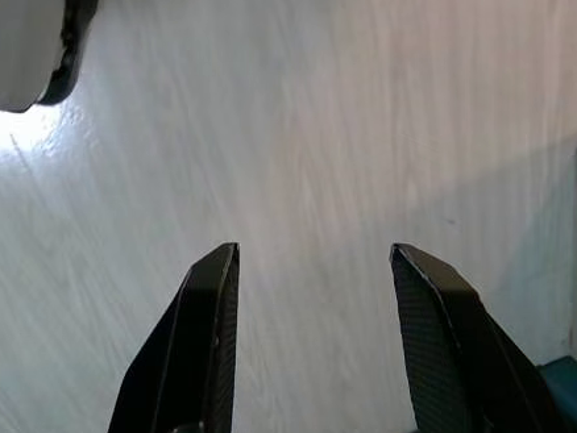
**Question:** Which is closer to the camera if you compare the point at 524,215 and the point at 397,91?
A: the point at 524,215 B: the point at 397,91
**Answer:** B

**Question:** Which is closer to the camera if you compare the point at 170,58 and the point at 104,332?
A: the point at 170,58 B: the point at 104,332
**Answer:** A

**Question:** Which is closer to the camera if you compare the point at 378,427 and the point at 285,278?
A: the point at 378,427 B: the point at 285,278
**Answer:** B

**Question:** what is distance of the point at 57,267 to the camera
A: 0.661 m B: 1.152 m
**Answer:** A

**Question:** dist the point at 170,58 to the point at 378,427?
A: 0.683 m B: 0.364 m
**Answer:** A

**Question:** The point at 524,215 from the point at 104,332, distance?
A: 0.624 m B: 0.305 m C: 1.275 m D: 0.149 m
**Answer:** A

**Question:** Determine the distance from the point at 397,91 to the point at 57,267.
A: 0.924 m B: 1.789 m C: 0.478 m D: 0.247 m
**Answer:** C

